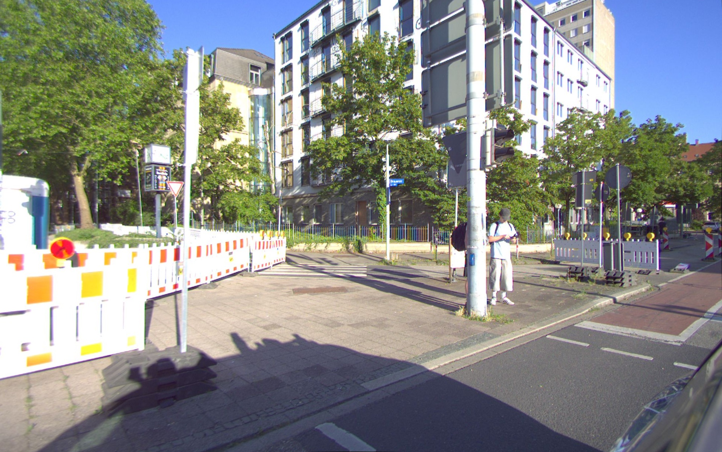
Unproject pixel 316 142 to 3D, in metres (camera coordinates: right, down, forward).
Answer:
(-1.88, -3.53, 17.41)

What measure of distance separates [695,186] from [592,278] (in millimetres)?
36168

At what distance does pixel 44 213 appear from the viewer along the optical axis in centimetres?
779

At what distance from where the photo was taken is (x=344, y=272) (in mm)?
11862

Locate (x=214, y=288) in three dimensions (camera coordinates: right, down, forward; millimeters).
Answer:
(-3287, 1486, 8659)

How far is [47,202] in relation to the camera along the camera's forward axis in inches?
311

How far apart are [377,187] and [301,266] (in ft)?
24.8

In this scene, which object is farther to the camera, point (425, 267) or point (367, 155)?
point (367, 155)

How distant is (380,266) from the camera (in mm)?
14533

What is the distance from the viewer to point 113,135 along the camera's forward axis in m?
26.8

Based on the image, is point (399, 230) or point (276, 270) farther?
point (399, 230)

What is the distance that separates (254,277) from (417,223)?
14.0m

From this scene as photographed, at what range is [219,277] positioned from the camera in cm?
1030

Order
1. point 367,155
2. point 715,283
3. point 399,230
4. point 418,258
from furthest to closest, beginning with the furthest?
point 399,230
point 367,155
point 418,258
point 715,283

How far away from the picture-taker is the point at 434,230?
21.8 m

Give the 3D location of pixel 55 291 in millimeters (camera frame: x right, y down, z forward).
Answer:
(-2861, 635, 3545)

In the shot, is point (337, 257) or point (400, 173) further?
point (400, 173)

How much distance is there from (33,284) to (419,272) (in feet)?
33.9

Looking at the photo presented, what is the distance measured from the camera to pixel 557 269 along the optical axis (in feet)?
43.1

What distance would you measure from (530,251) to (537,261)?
3.76 m

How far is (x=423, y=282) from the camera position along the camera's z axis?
9.68 m

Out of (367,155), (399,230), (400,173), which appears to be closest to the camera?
(367,155)

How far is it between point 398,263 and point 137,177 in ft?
60.7
